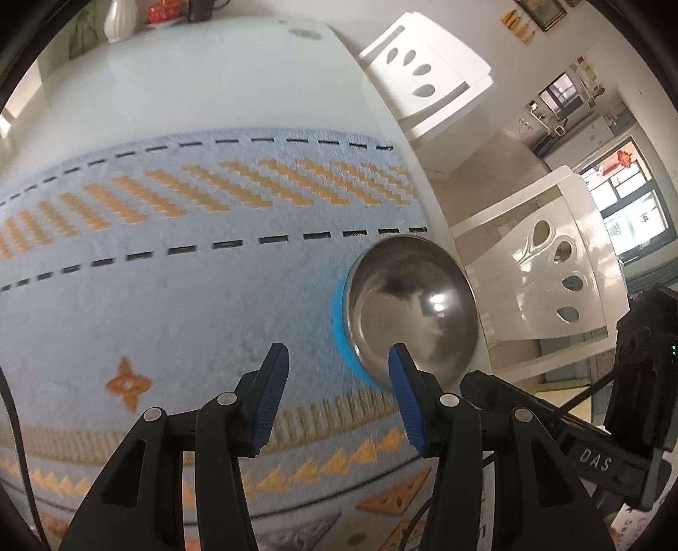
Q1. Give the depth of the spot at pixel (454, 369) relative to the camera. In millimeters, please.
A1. 173

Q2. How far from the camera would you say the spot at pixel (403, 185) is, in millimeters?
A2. 298

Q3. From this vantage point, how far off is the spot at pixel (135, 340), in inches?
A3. 6.0

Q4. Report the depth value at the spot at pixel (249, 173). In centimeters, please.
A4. 22.9

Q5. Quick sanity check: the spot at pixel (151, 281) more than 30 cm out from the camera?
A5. No.

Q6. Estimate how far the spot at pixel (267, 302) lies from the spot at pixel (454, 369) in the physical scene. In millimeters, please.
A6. 153

